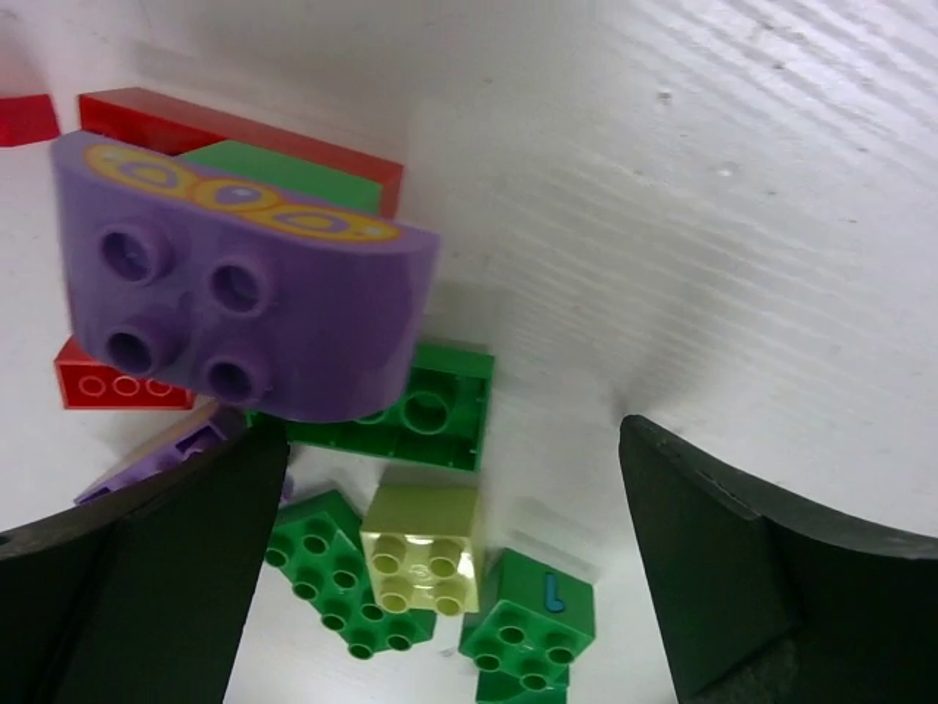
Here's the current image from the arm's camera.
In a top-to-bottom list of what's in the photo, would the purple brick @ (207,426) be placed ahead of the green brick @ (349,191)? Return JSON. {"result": "no"}
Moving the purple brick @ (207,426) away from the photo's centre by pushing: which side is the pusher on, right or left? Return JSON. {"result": "right"}
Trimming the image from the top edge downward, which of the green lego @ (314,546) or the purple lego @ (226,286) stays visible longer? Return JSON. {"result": "the green lego"}
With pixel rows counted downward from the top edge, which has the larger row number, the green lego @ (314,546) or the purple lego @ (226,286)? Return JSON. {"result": "the green lego"}
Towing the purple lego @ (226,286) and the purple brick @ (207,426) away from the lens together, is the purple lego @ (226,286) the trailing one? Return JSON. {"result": "yes"}
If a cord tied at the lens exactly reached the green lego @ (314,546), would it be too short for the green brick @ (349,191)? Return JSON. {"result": "no"}
